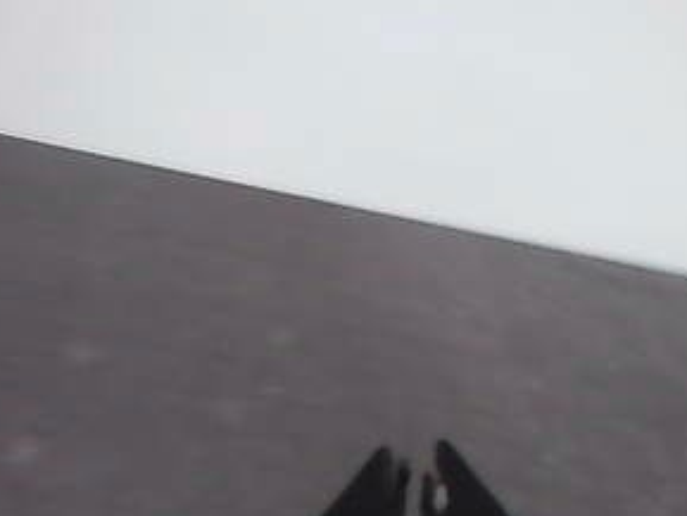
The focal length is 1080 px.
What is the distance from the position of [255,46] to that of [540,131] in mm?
214

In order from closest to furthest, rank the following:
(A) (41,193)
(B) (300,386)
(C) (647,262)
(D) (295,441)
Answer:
(D) (295,441)
(B) (300,386)
(A) (41,193)
(C) (647,262)

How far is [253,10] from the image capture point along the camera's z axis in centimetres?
68.7

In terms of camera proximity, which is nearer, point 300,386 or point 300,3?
point 300,386

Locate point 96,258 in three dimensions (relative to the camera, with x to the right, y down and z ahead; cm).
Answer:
(-14.3, 0.0, 64.0)

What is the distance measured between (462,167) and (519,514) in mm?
287

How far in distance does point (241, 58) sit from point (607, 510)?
1.183ft

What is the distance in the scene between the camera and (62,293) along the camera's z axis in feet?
1.980

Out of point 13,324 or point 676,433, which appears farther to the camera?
point 676,433

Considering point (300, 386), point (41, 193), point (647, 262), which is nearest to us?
point (300, 386)

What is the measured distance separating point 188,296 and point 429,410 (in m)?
0.154

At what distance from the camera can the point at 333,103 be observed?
732 millimetres

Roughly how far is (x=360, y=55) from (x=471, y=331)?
197 millimetres

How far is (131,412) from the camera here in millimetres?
545

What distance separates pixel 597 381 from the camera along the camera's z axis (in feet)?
2.288

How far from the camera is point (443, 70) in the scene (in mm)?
727

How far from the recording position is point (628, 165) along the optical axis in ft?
2.595

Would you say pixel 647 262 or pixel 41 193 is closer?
pixel 41 193

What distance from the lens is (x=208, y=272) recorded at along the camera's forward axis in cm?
66.0

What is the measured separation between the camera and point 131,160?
740 mm

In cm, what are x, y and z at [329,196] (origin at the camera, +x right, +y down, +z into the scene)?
(-1.0, -4.4, 77.4)

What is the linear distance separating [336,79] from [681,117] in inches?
10.12

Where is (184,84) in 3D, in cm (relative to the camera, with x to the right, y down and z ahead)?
(-10.4, -11.4, 71.2)
